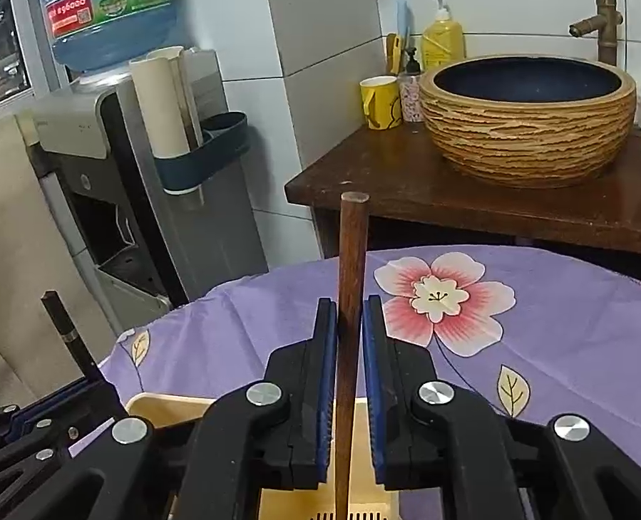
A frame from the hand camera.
- depth to the point at [423, 276]: 49 cm
- depth to the point at [430, 502]: 28 cm
- the point at [293, 184] distance from viewpoint: 78 cm
- the point at [418, 201] distance from viewpoint: 65 cm
